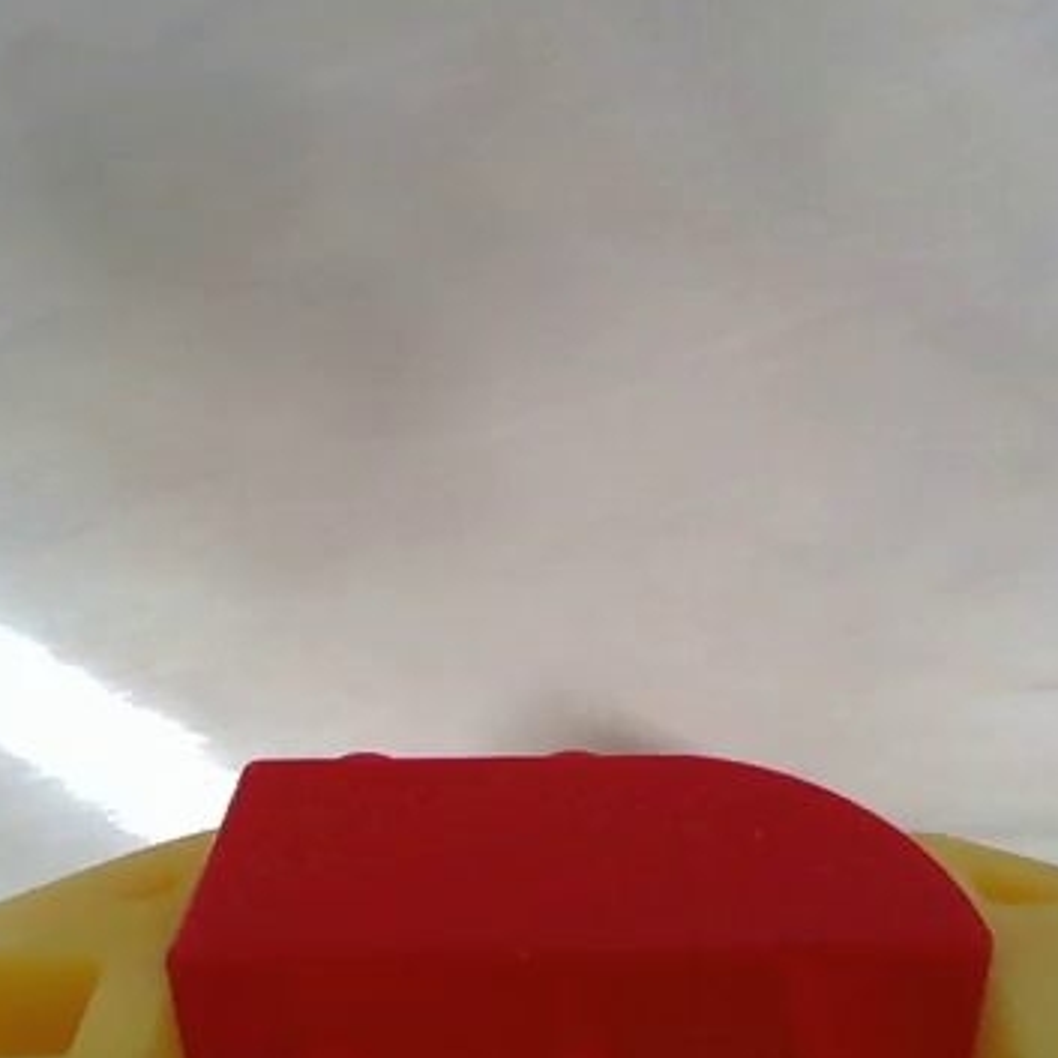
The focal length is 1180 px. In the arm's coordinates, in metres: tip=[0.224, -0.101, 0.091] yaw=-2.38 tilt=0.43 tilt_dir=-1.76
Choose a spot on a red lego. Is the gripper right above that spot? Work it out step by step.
Red lego: pixel (573, 945)
Going straight down, the gripper lands at: (580, 898)
Error right in the picture ≈ -0.010 m
Error up in the picture ≈ 0.014 m (measured parallel to the ground, though from here the point appears below the landing spot)
Picture right, in the arm's axes = (cos(yaw), sin(yaw)) = (cos(-2.38), sin(-2.38)) = (-0.724, -0.690)
Picture up, in the arm's axes = (-sin(yaw), cos(yaw)) = (0.690, -0.724)
Move = error right × picture right + error up × picture up = -0.010 × (-0.724, -0.690) + 0.014 × (0.690, -0.724) = (0.017, -0.003) m
New position = tip + move = (0.224, -0.101) + (0.017, -0.003) = (0.241, -0.104) m
Distance to move = √(0.017² + (-0.003)²) = 0.017 m
Lined up (within 0.02 m)? 0.017 < 0.02, so yes
